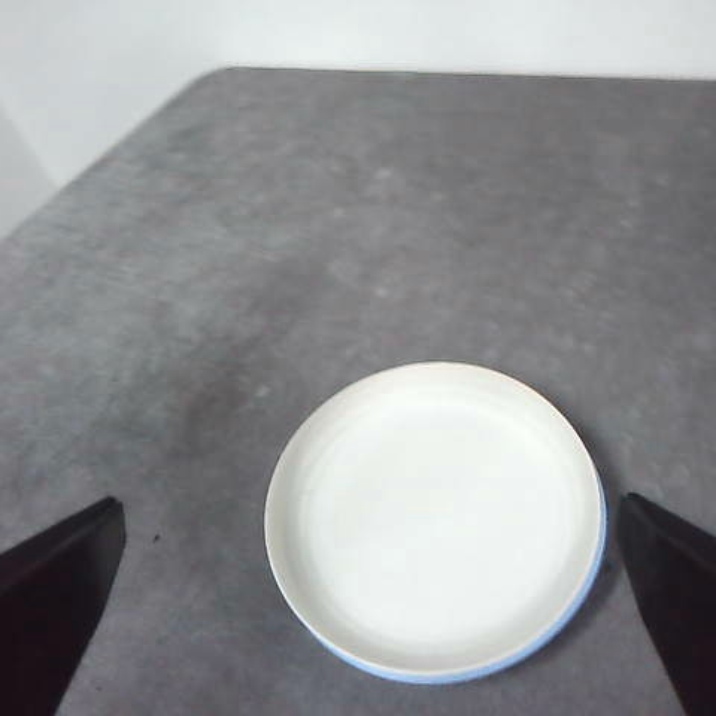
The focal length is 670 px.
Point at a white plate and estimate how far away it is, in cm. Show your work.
Location: (436, 513)
Edge pixels: (285, 597), (583, 448)
Span in pixels = sqrt((583 - 285)^2 + (597 - 448)^2) = 333 px
Real span ≈ 20.3 cm
Distance from the camera = focal length * real span / span in pixels = 670 * 20.3 / 333 = 40.8 cm
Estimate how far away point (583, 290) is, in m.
0.529
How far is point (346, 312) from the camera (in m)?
0.583
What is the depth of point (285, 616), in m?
0.416
